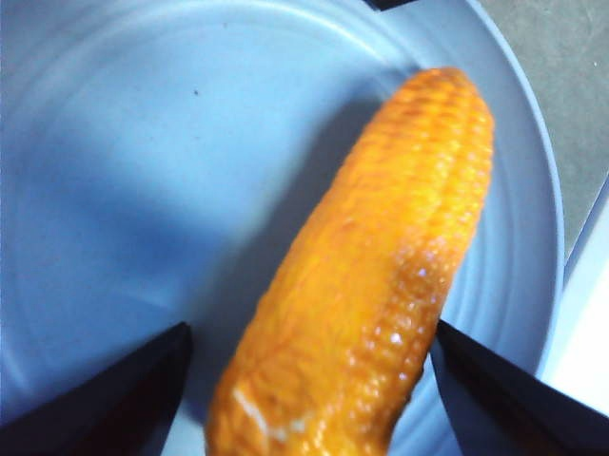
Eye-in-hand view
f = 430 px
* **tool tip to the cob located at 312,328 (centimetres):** 2.3
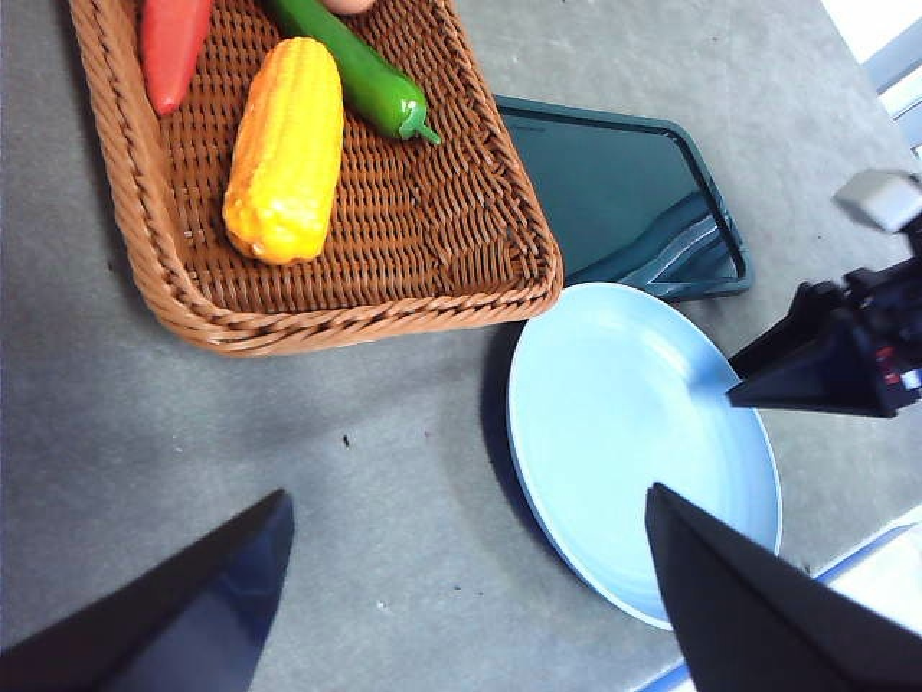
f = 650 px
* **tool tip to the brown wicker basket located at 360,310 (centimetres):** 15.0
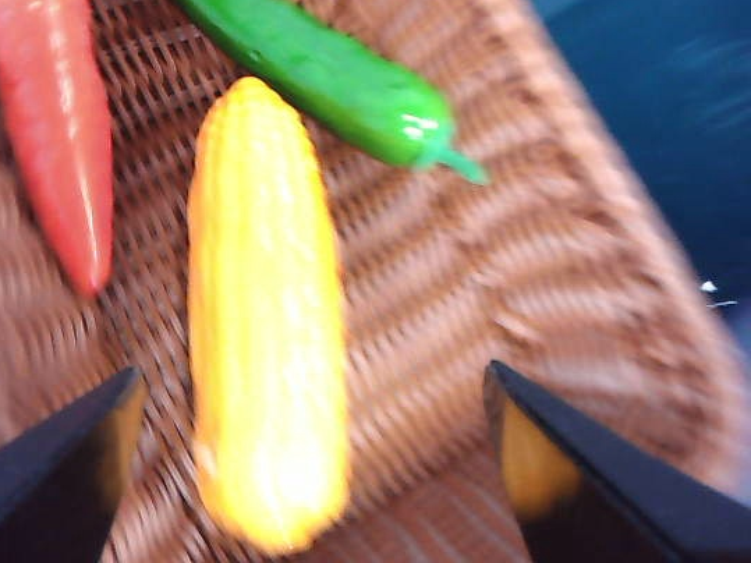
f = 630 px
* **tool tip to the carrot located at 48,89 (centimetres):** 13.5
